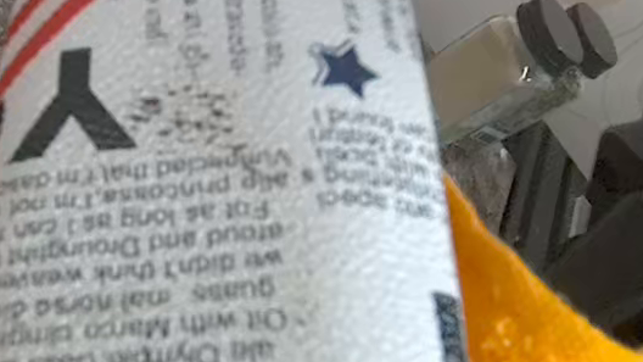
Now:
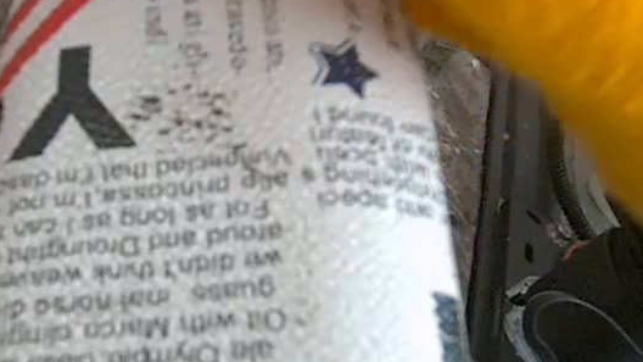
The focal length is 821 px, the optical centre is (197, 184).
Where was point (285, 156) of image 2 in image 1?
moved
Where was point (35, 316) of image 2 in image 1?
moved
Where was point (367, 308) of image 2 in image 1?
moved
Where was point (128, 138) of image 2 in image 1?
moved
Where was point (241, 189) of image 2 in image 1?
moved
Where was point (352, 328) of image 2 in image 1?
moved
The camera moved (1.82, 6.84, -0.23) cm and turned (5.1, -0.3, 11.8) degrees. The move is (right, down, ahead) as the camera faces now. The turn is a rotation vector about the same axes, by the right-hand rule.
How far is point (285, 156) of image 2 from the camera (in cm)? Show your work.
Same point in image 1: it moved, so can't triangulate
Depth ≈ 9.3 cm
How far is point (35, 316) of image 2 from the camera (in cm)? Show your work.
Same point in image 1: it moved, so can't triangulate
Depth ≈ 8.7 cm
